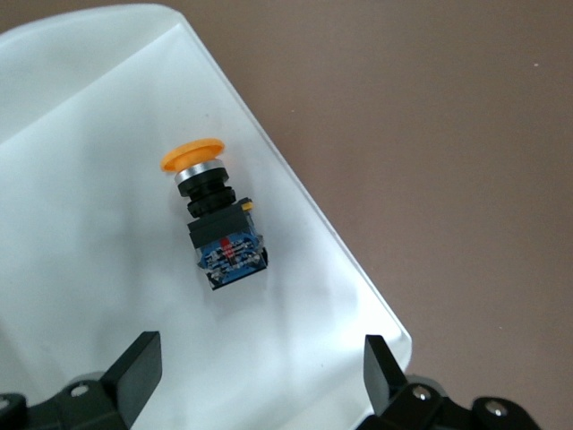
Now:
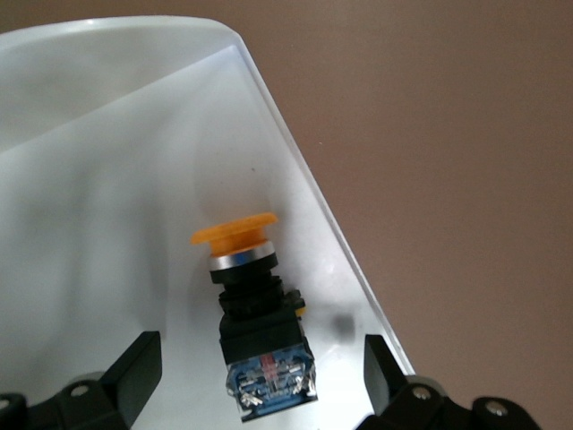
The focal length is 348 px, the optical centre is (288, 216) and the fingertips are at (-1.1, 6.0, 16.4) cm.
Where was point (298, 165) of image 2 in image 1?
[240, 107]
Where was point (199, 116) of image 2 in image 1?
[159, 82]
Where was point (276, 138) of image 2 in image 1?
[221, 88]
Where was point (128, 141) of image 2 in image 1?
[108, 109]
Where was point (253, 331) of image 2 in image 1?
[212, 222]
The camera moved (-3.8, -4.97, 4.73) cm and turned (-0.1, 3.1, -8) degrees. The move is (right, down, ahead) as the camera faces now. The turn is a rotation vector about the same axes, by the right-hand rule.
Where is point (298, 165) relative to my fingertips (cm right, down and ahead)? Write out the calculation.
Match in image 1: (240, 107)
Lens distortion: small
Corrected for the turn = (240, 107) rotated by (0.1, -3.1, 8) degrees = (237, 98)
Parallax in y = 98 - 165 = -67 px
Pixels from centre = 98 - 216 = -118 px
Depth = (focal length * move down - pixels from centre * move ahead) / parallax = (348 * (-4.97) - (-118) * 4.73) / (-67) = (-1729.56 - (-558.14)) / (-67) = -1171.42 / (-67) = 17.5 cm
Right of the camera = (x - centre x) * depth / focal length = (298 - 288) * 17.5 / 348 = 0.5 cm
Down from the camera = (y - centre y) * depth / focal length = (165 - 216) * 17.5 / 348 = -2.6 cm
Offset = (right, down, depth) - fingertips = (0.5, -2.6, 17.5) - (-1.1, 6.0, 16.4) = (1.6, -8.6, 1.1) cm
Would closing now pinch that exact spot? no
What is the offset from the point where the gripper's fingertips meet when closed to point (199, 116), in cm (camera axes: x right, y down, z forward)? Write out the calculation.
Match in image 1: (159, 82)
Lens distortion: small
Corrected for the turn = (159, 82) rotated by (0.1, -3.1, 8) degrees = (158, 60)
Parallax in y = 60 - 116 = -56 px
Pixels from centre = 60 - 216 = -156 px
Depth = (focal length * move down - pixels from centre * move ahead) / parallax = (348 * (-4.97) - (-156) * 4.73) / (-56) = (-1729.56 - (-737.88)) / (-56) = -991.68 / (-56) = 17.7 cm
Right of the camera = (x - centre x) * depth / focal length = (199 - 288) * 17.7 / 348 = -4.5 cm
Down from the camera = (y - centre y) * depth / focal length = (116 - 216) * 17.7 / 348 = -5.1 cm
Offset = (right, down, depth) - fingertips = (-4.5, -5.1, 17.7) - (-1.1, 6.0, 16.4) = (-3.4, -11.1, 1.3) cm
Would closing now pinch that exact spot? no
